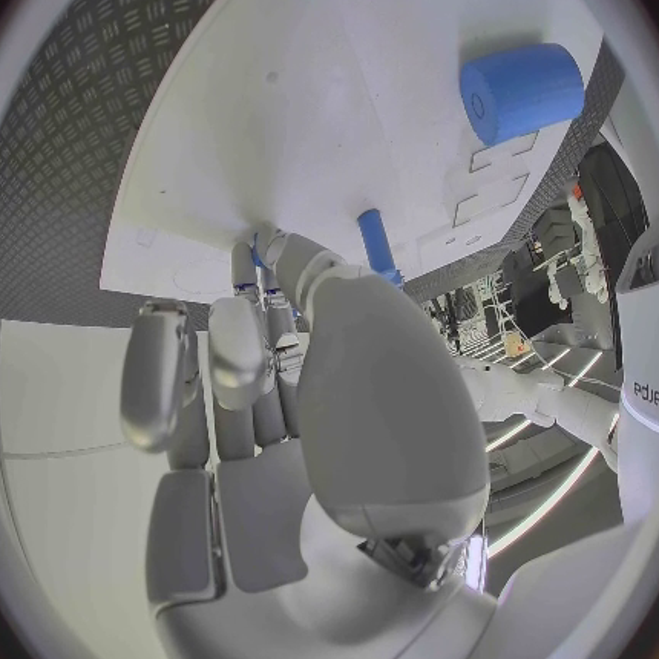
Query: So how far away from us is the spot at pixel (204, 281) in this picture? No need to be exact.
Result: 7in
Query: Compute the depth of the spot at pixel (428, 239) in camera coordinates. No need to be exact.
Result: 8in
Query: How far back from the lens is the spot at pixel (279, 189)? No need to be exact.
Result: 4in
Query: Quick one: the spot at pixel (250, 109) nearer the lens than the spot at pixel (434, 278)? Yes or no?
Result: yes
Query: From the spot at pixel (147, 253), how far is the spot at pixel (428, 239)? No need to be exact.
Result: 10in
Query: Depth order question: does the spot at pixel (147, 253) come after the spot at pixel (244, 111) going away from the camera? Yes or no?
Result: yes
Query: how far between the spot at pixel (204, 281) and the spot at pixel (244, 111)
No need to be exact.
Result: 6in
